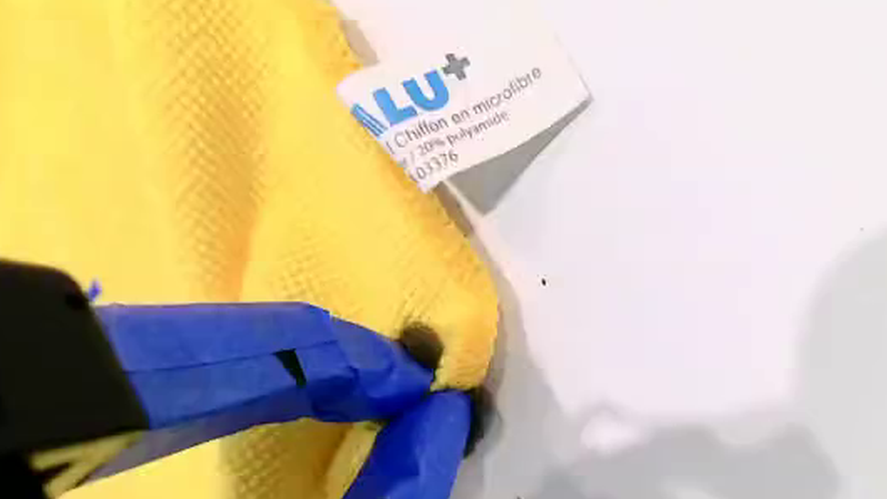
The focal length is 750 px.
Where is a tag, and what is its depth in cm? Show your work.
Location: (449, 109)
Opposite edges: (377, 138), (560, 47)
Span in pixels = √((560 − 377)² + (138 − 47)²) = 204 px
Actual span ≈ 4.1 cm
Distance = focal length × actual span / span in pixels = 750 × 4.1 / 204 = 15.1 cm
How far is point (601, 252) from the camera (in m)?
0.15
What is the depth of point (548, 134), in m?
0.15
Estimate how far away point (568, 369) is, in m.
0.16
